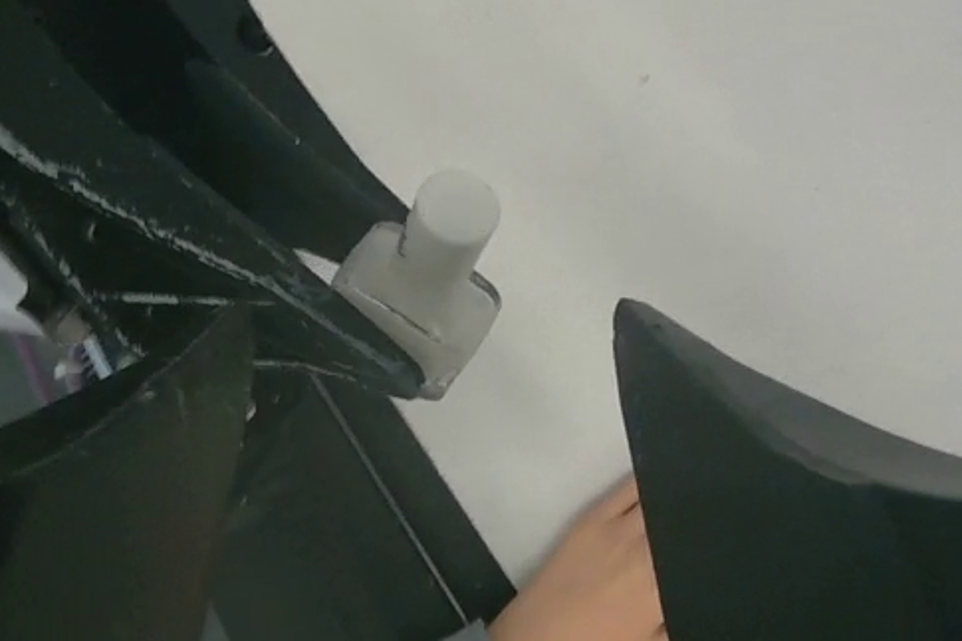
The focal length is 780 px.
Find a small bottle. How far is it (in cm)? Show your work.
Location: (409, 276)
Edges: (392, 222), (489, 327)
Apparent size = sqrt((489 - 392)^2 + (327 - 222)^2) = 143 px
Actual size ≈ 3.1 cm
Distance from the camera = focal length * actual size / apparent size = 780 * 3.1 / 143 = 16.9 cm
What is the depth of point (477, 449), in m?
0.49
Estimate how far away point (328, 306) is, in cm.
16.3
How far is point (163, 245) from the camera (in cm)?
15.5
